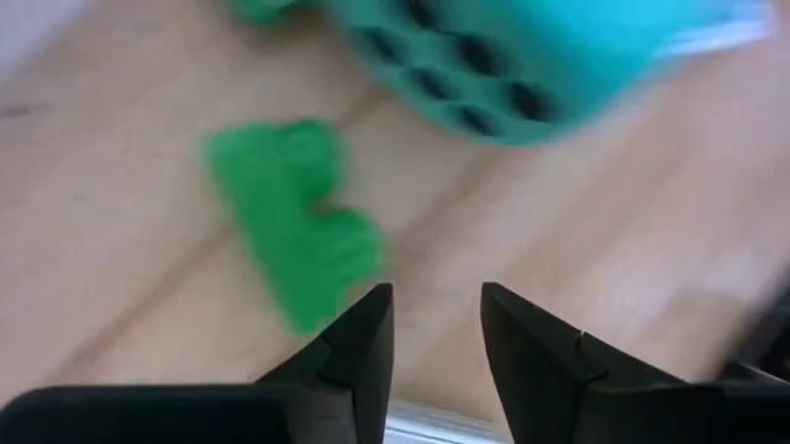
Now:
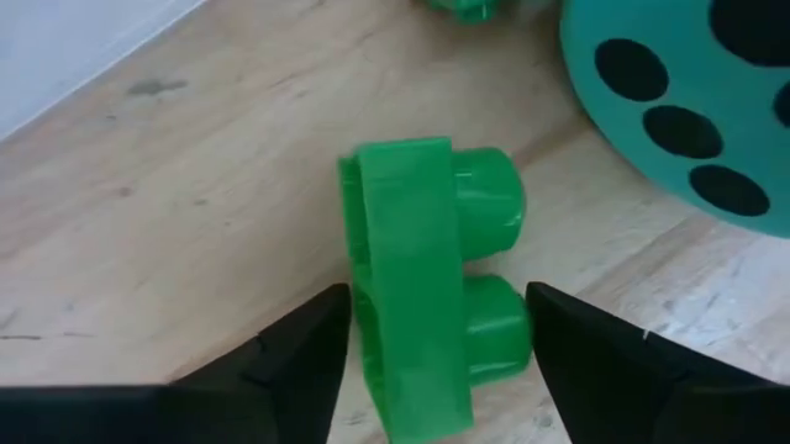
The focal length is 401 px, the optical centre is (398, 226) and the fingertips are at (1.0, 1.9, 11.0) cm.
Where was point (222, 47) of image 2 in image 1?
[75, 71]
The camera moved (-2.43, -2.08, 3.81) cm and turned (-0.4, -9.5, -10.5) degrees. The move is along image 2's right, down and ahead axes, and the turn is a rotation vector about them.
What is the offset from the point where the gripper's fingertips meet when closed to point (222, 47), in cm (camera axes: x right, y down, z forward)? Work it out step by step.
Same point in image 1: (75, 71)
Lens distortion: small, but the shift is too small to rely on once the turn is undone
Estimated depth ~ 10.1 cm
Right of the camera = (x - centre x) * depth / focal length = (222 - 398) * 10.1 / 401 = -4.4 cm
Down from the camera = (y - centre y) * depth / focal length = (47 - 226) * 10.1 / 401 = -4.5 cm
From the fingertips = (right, down, depth) - fingertips = (-4.4, -4.5, 10.1) - (1.0, 1.9, 11.0) = (-5.4, -6.4, -0.9) cm
Between the fingers? no
